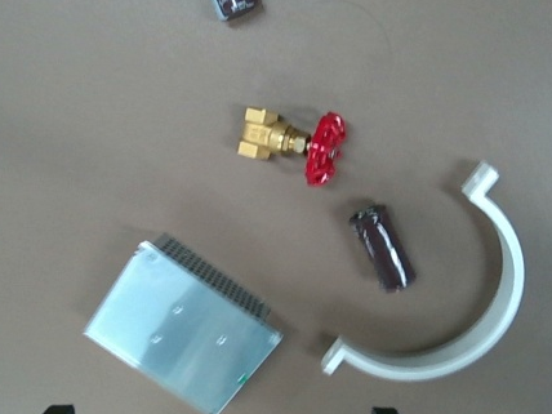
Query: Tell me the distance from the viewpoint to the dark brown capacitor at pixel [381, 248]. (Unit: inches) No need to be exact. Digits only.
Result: 15
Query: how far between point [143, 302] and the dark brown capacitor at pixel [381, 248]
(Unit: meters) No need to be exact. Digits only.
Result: 0.19
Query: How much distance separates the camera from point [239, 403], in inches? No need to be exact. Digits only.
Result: 17
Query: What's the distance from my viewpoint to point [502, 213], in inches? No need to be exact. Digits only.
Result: 15
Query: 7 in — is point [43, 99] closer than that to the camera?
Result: no
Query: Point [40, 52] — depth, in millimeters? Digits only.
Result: 382
